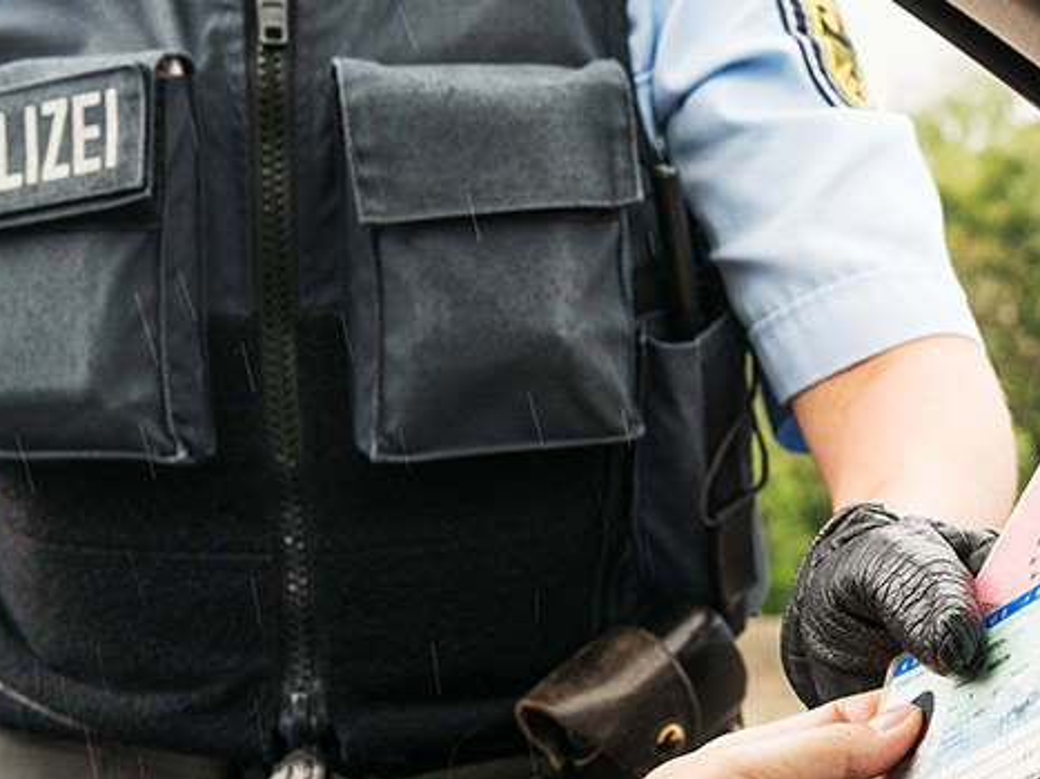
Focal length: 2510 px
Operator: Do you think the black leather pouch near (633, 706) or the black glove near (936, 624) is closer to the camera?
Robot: the black glove
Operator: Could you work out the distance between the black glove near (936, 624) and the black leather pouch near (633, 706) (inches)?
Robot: 16.0 in
